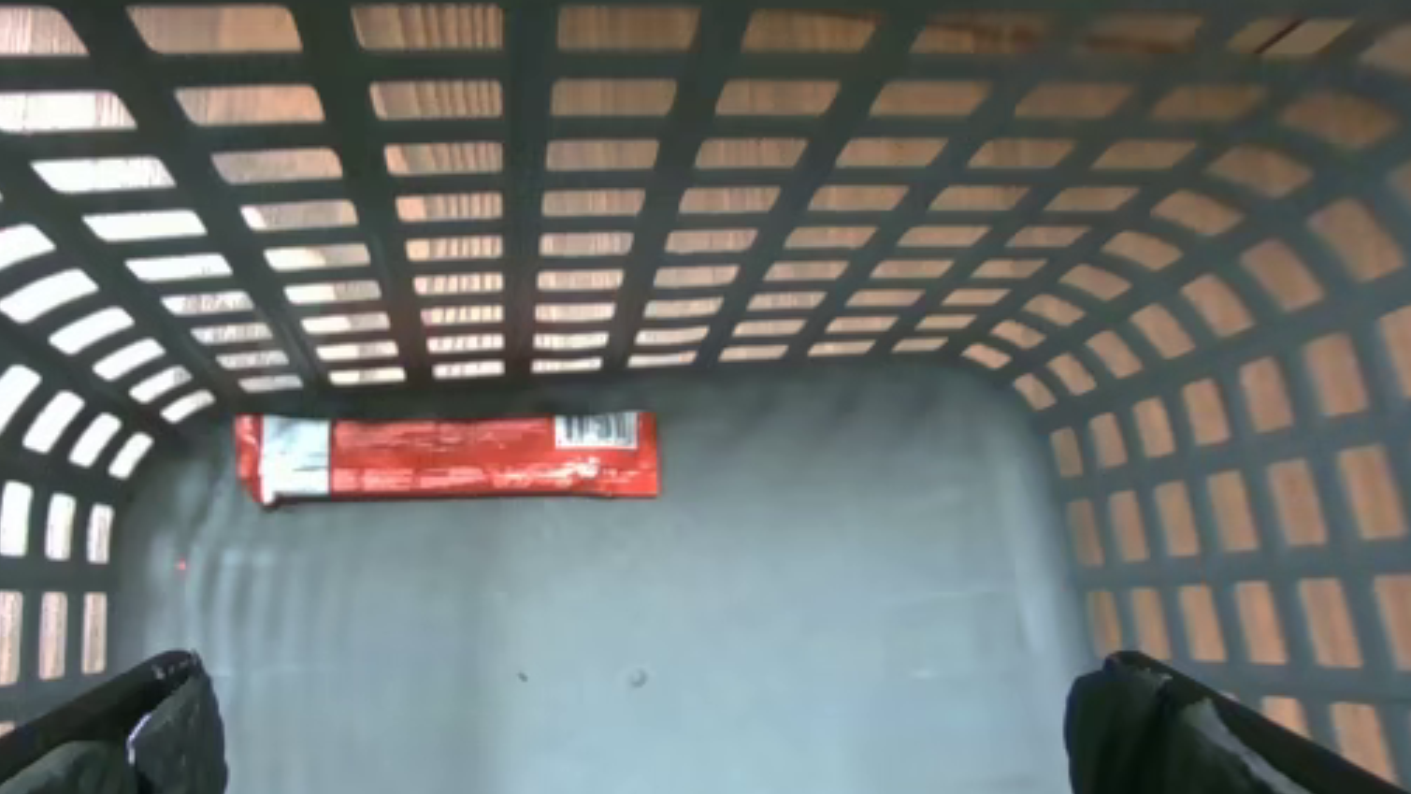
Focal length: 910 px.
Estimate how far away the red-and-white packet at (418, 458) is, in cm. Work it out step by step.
Physical span ~ 15.5 cm
Edges: (237, 460), (657, 457)
Span in pixels = sqrt((657 - 237)**2 + (460 - 457)**2) = 420 px
Distance = focal length * physical span / span in pixels = 910 * 15.5 / 420 = 33.6 cm
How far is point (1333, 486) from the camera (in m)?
0.245
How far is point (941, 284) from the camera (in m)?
0.313
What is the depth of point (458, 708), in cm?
32.8
